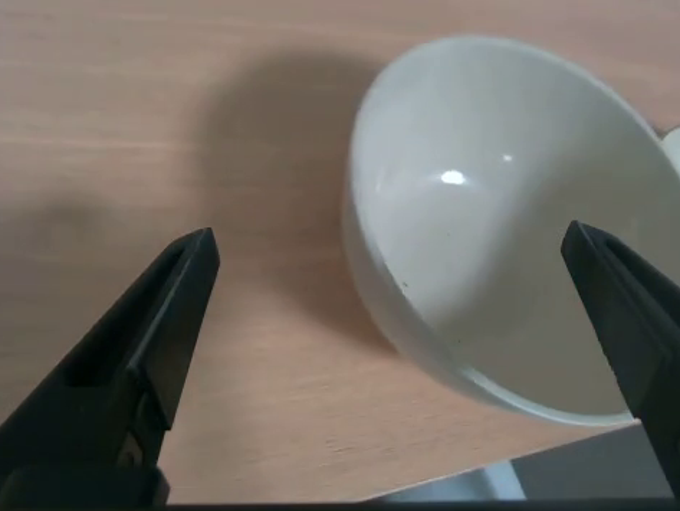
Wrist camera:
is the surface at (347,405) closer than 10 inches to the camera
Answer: Yes
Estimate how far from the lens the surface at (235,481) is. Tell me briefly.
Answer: 5.8 inches from the camera.
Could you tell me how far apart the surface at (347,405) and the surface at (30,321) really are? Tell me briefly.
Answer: Approximately 4.2 inches.
